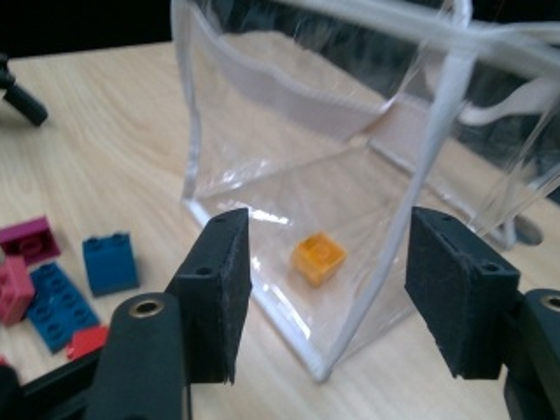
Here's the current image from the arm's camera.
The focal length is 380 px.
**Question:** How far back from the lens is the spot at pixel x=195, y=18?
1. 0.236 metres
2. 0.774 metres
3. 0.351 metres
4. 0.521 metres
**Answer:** 1

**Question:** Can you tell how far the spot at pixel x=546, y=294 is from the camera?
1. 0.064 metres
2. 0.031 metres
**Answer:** 1

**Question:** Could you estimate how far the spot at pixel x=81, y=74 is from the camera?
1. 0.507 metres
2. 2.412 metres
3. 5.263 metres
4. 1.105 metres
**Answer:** 1

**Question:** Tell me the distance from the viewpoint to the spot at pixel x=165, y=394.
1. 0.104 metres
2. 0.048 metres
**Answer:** 2

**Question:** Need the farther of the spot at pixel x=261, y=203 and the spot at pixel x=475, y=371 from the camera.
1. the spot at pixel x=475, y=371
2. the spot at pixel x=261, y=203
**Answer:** 2

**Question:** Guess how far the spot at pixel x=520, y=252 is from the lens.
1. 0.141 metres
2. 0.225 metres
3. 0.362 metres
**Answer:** 3

